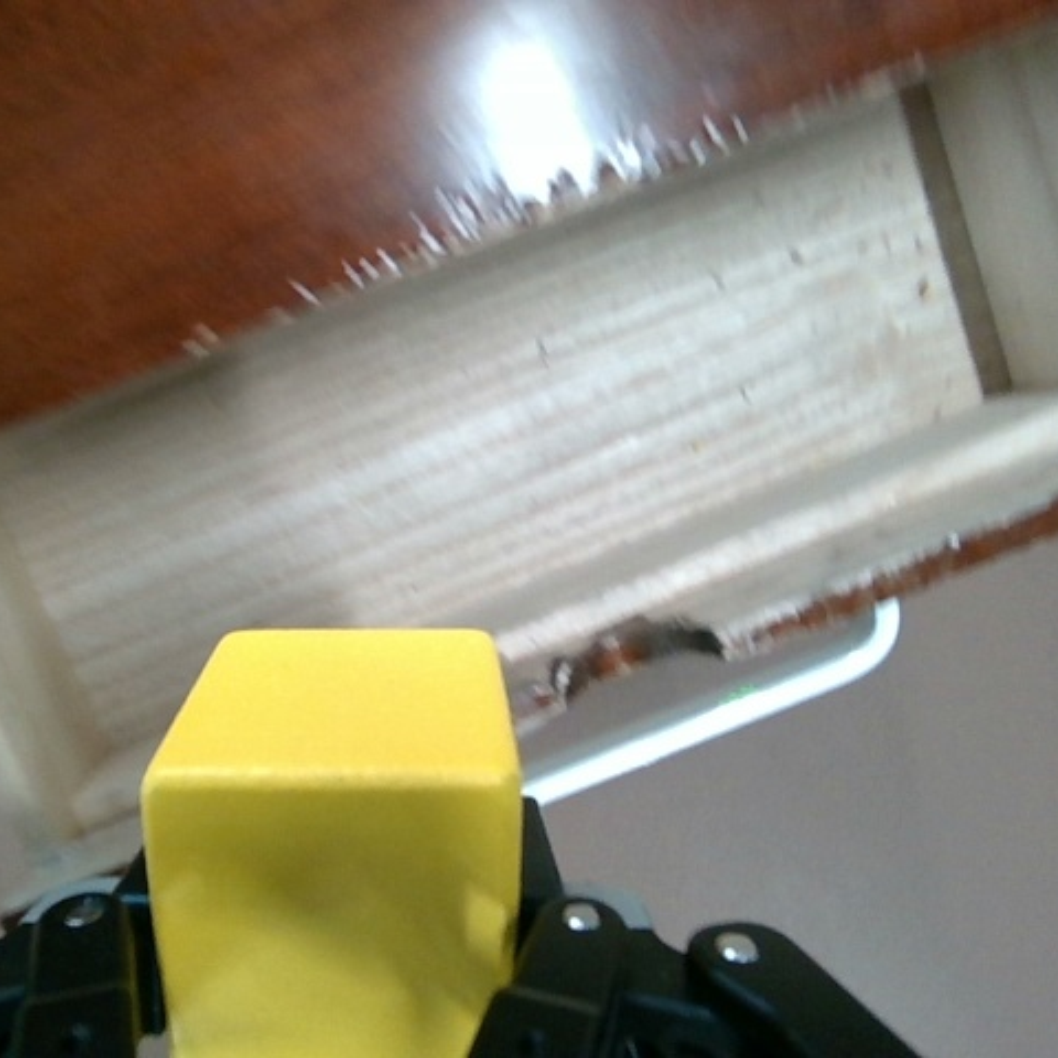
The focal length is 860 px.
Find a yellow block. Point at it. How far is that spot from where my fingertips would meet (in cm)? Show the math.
Where the fingertips would meet: pixel (361, 843), depth ≈ 16.4 cm
Yellow block: pixel (331, 783), depth ≈ 11.3 cm
Ahead = object depth − fingertip depth = 11.3 − 16.4 = -5.1 cm
Right of the fingertips ≈ -0.1 cm
Down from the fingertips ≈ -2.7 cm
Distance = √(ahead² + right² + down²) = √((-5.1)² + (-0.1)² + (-2.7)²) = 5.8 cm
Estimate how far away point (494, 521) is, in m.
0.260
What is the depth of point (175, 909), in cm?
11.7
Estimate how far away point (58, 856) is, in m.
0.229
